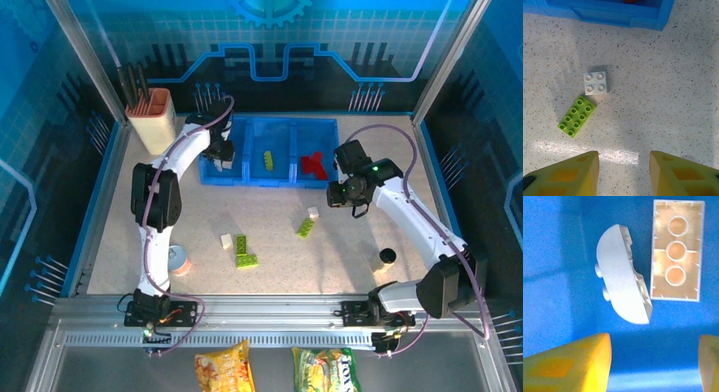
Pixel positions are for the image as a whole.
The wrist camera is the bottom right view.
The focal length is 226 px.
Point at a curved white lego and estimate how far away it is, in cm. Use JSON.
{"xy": [621, 276], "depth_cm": 13.9}
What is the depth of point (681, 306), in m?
0.17
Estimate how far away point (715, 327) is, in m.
0.17
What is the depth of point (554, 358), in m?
0.07
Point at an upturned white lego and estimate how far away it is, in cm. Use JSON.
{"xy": [677, 250], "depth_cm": 14.4}
